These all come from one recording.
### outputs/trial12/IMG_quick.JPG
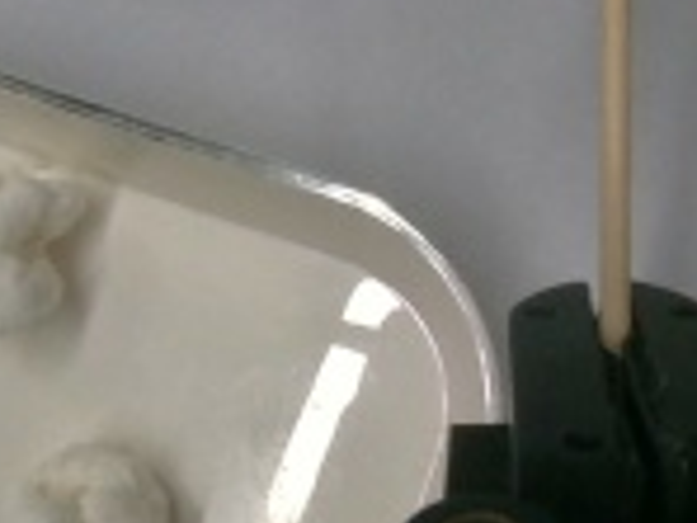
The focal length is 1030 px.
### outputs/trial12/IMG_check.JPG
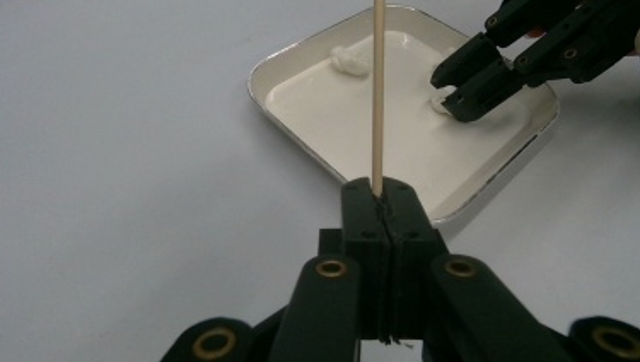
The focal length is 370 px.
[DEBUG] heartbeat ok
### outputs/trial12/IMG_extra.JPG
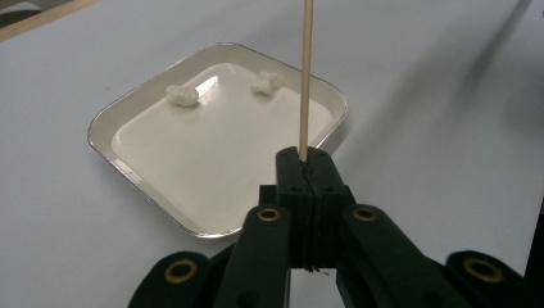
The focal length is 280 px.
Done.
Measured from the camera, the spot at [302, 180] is 8.6 cm away.
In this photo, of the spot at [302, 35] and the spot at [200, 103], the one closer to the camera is the spot at [200, 103].
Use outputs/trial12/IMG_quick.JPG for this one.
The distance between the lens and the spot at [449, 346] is 14.2 cm.
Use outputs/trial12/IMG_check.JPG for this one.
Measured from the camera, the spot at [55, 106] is 23.8 cm away.
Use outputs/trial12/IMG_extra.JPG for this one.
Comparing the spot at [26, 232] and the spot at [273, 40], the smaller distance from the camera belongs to the spot at [26, 232].
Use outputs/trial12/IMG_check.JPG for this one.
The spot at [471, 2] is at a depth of 31.8 cm.
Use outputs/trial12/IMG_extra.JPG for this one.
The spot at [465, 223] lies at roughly 16.3 cm from the camera.
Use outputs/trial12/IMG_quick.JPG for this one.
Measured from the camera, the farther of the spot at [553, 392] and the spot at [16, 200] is the spot at [16, 200].
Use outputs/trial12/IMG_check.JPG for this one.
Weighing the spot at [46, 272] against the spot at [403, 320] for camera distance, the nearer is the spot at [403, 320].
